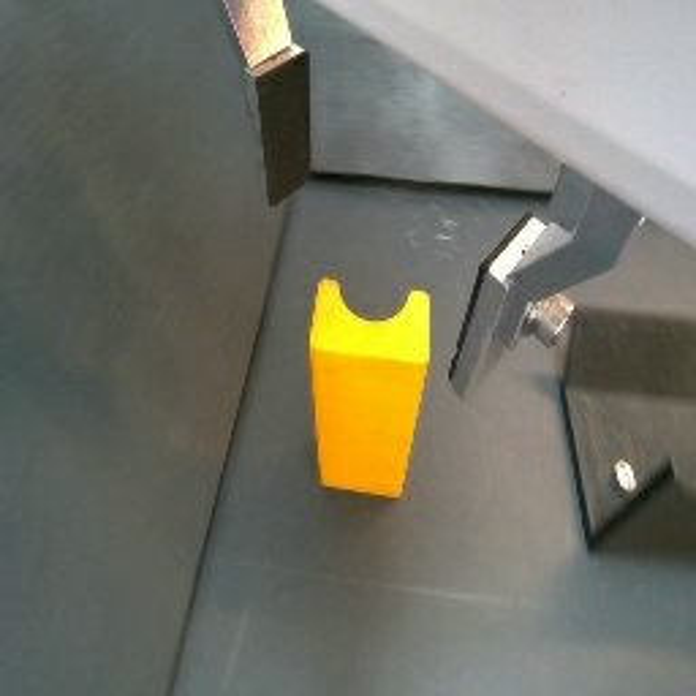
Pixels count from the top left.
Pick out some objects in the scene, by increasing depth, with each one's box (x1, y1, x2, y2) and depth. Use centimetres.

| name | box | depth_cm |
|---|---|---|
| yellow block | [310, 280, 430, 498] | 17.7 |
| black metal bracket | [563, 310, 696, 560] | 26.7 |

